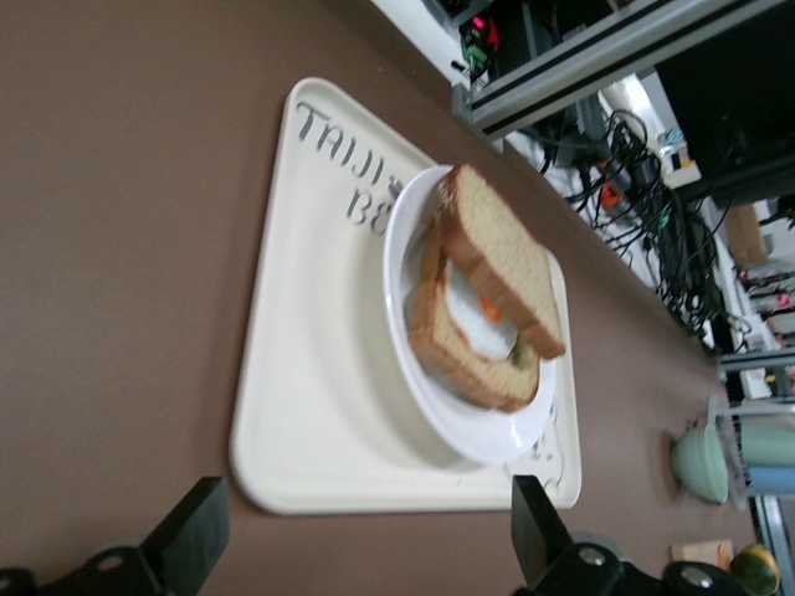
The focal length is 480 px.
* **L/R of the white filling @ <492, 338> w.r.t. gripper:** right
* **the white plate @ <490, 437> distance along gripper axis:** 19cm
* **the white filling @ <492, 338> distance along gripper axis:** 19cm
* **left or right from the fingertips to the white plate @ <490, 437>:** right
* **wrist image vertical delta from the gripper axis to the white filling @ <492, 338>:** 2cm up
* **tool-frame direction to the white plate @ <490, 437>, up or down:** down
